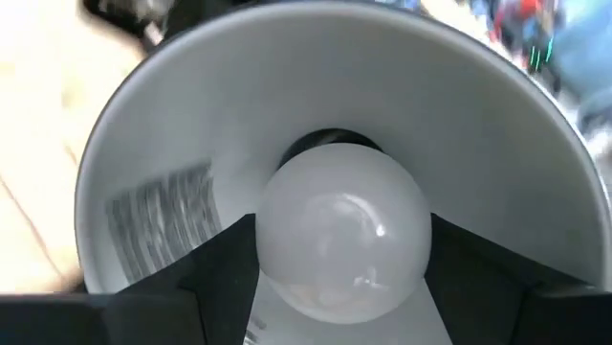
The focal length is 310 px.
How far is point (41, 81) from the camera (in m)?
0.381
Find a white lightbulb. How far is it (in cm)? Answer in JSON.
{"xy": [342, 230], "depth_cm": 8.3}
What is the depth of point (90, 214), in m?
0.090
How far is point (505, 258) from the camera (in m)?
0.071
